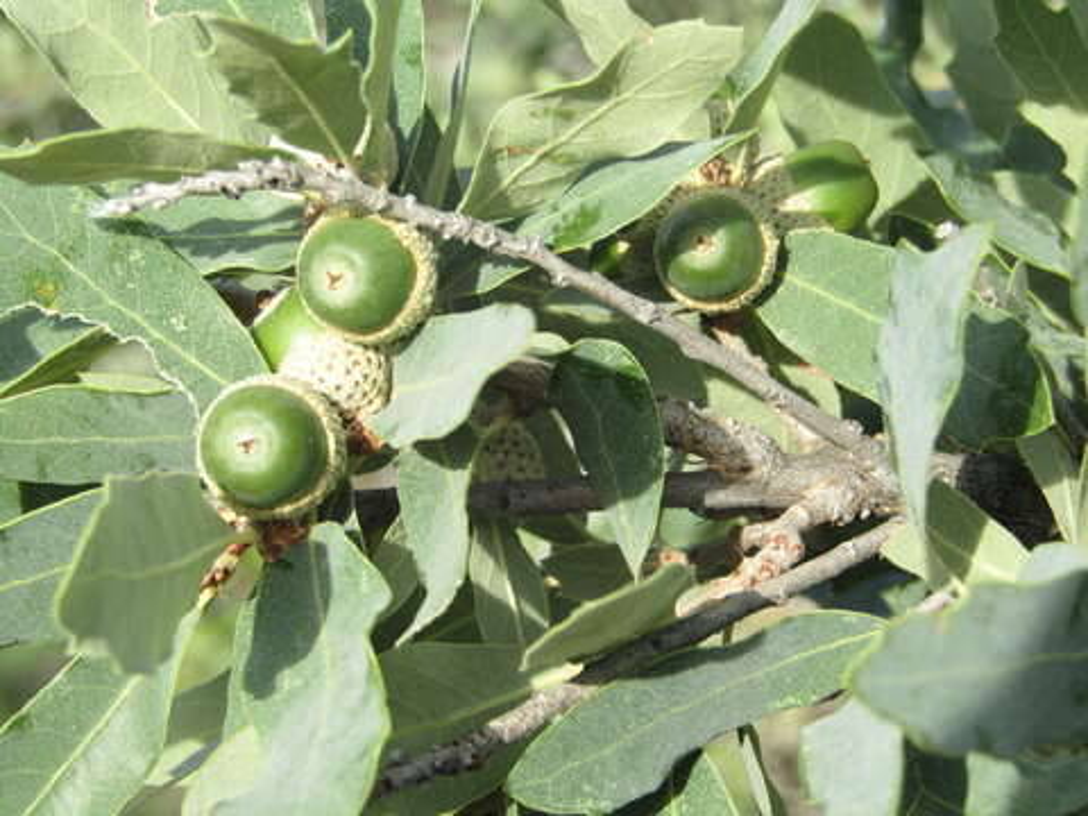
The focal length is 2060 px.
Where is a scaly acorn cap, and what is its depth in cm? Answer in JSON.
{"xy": [270, 447], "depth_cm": 18.7}
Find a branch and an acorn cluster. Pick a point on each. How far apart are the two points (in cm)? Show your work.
Branch: at (502, 248), depth ≈ 19.4 cm
Acorn cluster: at (318, 368), depth ≈ 19.8 cm
Difference across the image ≈ 2.1 cm
Depth difference = 19.8 - 19.4 = 0.4 cm
Total distance = sqrt(difference across the image^2 + depth difference^2) = sqrt(2.1^2 + 0.4^2) = 2.1 cm
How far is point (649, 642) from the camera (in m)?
0.19
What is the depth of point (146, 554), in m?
0.17
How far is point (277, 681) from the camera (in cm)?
18.4
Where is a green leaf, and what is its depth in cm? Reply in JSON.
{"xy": [599, 207], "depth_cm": 19.9}
